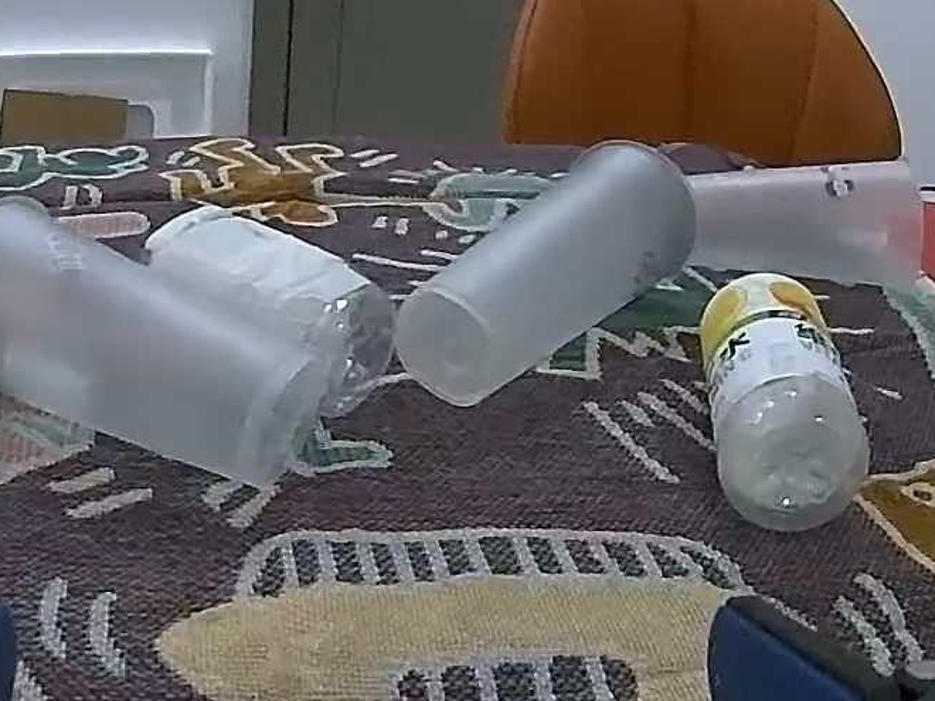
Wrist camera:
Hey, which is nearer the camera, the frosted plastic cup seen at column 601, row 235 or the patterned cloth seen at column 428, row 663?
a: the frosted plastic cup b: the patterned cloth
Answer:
b
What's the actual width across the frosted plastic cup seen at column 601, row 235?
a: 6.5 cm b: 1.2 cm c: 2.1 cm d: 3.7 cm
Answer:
a
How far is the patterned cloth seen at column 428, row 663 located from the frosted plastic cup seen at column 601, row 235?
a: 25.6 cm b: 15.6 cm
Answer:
a
